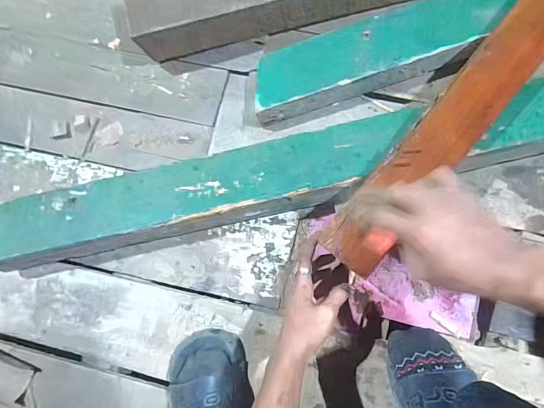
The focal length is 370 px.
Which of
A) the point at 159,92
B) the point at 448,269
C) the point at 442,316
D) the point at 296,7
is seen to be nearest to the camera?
the point at 448,269

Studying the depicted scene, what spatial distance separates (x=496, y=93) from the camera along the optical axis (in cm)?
49.0

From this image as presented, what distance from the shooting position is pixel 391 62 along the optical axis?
23.47 inches

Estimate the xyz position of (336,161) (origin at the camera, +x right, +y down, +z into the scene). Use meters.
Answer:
(0.102, -0.062, 0.562)

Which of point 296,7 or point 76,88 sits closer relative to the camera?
point 296,7

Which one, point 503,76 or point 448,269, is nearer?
point 448,269

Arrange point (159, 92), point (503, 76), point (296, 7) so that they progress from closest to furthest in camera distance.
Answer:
point (503, 76), point (296, 7), point (159, 92)

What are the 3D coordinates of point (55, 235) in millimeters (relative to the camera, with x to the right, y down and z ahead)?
(-332, 56, 640)

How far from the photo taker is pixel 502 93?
1.617 ft

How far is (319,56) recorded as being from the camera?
61.7 centimetres

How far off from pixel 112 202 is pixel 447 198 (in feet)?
1.655

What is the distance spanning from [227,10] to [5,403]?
2.391ft

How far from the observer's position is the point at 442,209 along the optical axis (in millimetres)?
308

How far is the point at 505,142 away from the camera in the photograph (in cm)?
50.6

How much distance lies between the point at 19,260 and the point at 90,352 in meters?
0.183

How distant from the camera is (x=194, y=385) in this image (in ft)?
1.786

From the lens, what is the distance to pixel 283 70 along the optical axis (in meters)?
0.621

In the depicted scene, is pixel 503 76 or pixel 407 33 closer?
pixel 503 76

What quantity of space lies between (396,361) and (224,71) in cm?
57.2

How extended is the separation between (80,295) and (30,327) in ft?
0.341

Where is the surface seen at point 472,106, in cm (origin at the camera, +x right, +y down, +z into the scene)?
(27.6, -13.3, 48.5)

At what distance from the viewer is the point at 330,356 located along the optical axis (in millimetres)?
556

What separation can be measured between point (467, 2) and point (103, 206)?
2.166 ft
